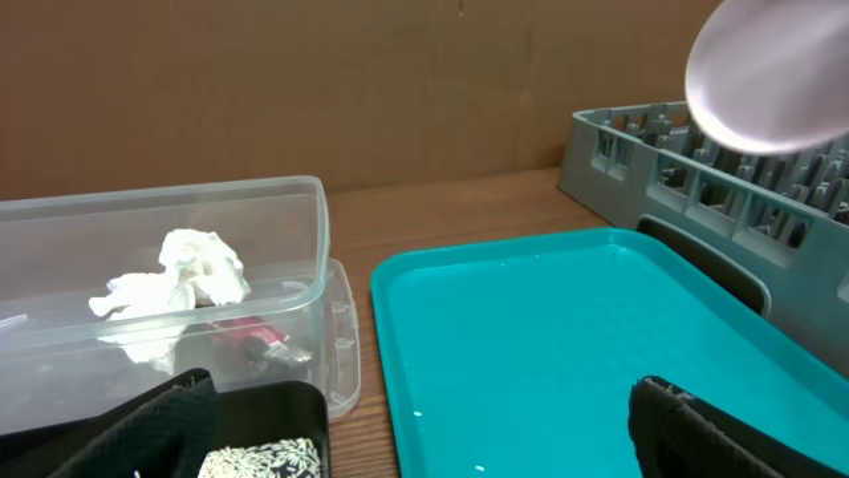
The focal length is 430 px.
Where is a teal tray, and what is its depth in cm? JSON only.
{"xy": [528, 323], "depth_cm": 36.2}
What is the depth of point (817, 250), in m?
0.315
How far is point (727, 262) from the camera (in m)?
0.382
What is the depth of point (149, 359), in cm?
22.8
